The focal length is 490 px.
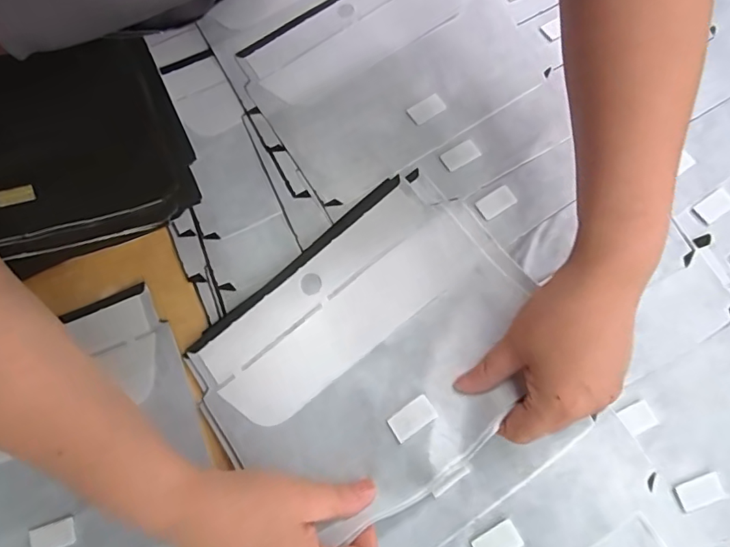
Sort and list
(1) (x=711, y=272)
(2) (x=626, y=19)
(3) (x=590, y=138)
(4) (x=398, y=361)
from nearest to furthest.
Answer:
(2) (x=626, y=19)
(3) (x=590, y=138)
(4) (x=398, y=361)
(1) (x=711, y=272)

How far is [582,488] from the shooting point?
1.267ft

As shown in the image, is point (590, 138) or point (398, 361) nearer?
point (590, 138)

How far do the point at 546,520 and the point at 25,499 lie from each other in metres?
0.396

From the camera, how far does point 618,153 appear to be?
279 mm

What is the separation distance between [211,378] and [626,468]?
0.325m

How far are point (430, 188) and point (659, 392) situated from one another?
23.7 centimetres

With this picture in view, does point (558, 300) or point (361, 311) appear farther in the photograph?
point (361, 311)

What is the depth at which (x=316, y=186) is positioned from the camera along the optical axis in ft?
1.416

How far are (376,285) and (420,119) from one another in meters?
0.159

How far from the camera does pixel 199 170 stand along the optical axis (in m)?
0.446

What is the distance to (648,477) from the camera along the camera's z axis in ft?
1.290

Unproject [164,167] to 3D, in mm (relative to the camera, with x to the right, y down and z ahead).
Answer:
(-185, -98, 430)

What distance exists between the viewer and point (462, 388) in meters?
0.361

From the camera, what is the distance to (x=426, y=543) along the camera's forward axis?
38.4 cm

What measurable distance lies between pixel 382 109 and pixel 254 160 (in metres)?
0.129

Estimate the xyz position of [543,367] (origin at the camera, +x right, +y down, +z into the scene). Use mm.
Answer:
(107, 55, 311)

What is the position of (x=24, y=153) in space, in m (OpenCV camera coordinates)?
(-0.350, -0.123, 0.470)

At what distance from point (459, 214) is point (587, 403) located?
17.4cm

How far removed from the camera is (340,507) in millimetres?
329

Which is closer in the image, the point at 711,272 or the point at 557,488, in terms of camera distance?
the point at 557,488

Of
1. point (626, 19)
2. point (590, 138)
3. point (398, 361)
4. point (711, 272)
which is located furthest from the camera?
point (711, 272)

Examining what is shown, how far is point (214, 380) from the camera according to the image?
0.408m
